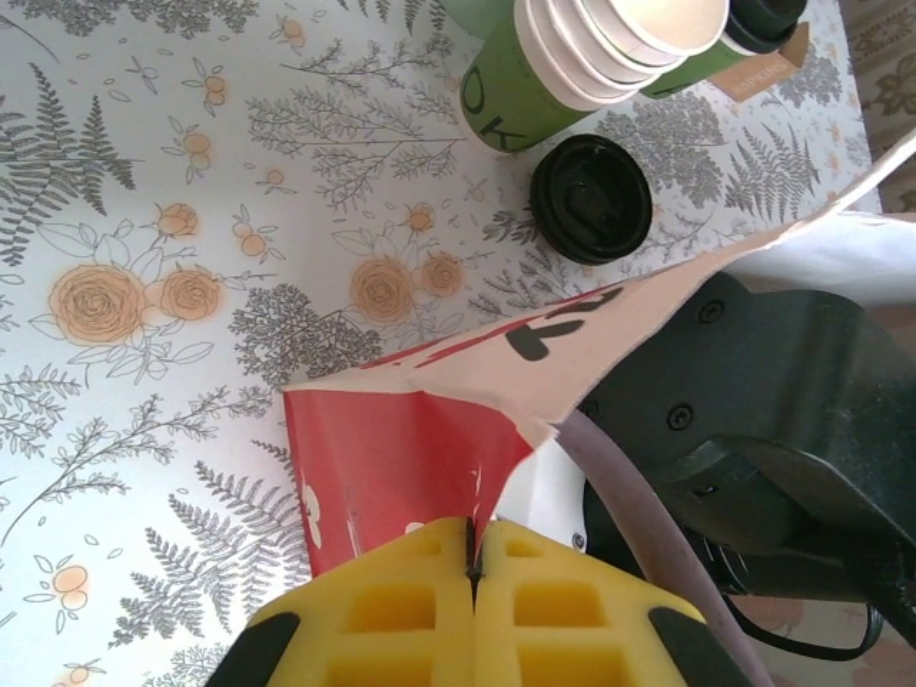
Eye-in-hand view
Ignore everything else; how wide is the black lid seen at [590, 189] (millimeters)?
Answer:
90 mm
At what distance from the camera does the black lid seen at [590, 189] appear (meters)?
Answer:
0.402 m
